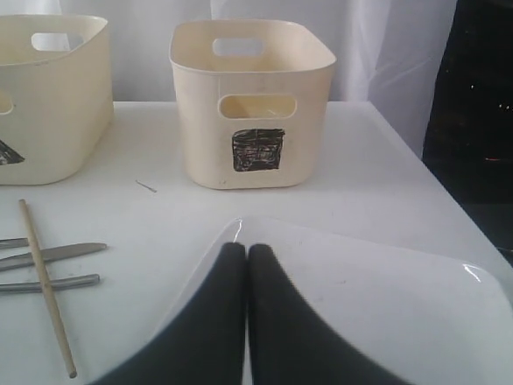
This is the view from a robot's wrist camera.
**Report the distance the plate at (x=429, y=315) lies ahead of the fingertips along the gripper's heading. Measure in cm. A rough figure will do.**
16 cm

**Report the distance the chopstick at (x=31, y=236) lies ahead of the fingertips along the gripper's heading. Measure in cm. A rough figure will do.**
24 cm

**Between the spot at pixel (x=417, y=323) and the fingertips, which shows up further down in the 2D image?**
the spot at pixel (x=417, y=323)

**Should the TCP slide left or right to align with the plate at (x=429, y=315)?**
right

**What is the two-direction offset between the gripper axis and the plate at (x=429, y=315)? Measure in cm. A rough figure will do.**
14 cm right, then 15 cm down

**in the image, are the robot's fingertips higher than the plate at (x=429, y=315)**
yes

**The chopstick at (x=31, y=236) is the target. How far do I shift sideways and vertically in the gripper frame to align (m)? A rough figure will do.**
0.19 m left, then 0.13 m down

